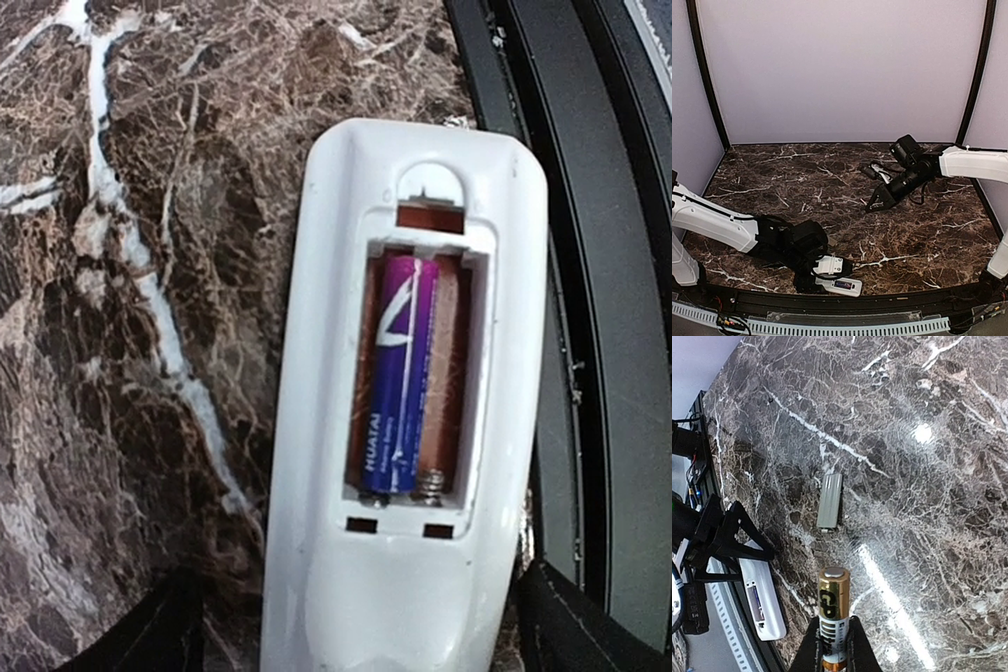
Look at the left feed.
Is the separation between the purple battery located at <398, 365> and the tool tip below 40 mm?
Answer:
No.
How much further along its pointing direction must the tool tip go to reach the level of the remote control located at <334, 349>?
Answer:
0.5 in in the pointing direction.
